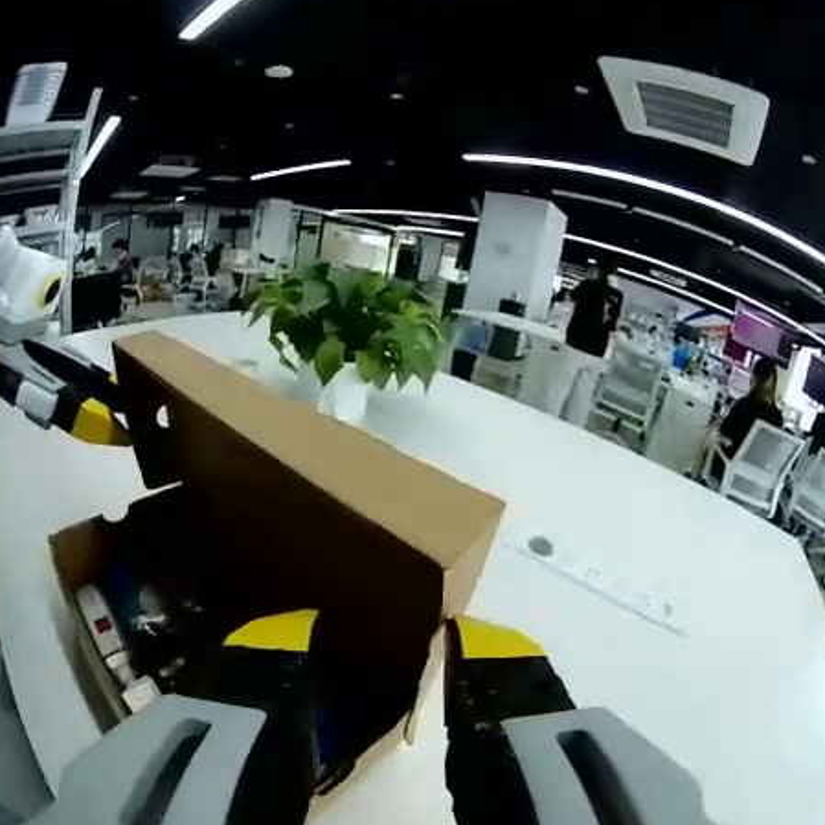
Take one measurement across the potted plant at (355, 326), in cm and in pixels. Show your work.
Actual size ≈ 25.4 cm
Opposite edges: (300, 372), (408, 283)
Size in the image = √((408 − 300)² + (372 − 283)²) = 140 px
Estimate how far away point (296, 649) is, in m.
0.081
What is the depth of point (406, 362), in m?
0.663
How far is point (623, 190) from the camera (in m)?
3.481
